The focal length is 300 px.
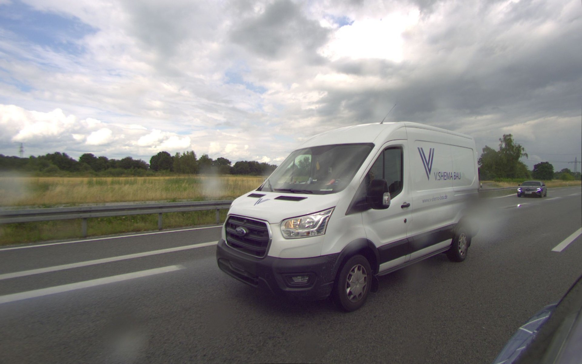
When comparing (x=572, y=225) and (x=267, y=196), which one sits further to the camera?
(x=572, y=225)

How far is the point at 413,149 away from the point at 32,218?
8848 millimetres

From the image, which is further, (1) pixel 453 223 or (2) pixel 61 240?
(2) pixel 61 240

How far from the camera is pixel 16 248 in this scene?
649 cm

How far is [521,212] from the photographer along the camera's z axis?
13.8 meters

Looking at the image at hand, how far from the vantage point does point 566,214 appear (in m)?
13.0

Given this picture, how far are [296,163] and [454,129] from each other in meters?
3.02

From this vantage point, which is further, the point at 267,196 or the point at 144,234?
the point at 144,234

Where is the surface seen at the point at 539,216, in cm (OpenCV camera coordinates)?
(1031, 148, 1228)

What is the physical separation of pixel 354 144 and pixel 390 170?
0.78 meters

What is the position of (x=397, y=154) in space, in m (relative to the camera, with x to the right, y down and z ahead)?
(1.70, -0.35, 4.65)

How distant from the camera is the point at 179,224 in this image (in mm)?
10295

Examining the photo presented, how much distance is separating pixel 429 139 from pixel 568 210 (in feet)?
49.7

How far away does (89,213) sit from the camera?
823 cm

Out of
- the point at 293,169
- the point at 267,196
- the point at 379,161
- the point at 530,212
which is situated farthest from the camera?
the point at 530,212

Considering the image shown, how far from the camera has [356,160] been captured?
17.7 feet

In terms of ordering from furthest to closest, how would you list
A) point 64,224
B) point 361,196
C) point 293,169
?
point 64,224 → point 293,169 → point 361,196

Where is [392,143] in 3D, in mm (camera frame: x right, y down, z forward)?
(1448, -456, 4129)

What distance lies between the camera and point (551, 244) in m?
6.93

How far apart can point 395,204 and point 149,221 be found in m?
9.90

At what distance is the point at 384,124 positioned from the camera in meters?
4.67

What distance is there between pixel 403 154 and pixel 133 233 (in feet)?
24.1

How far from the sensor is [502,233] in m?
8.34
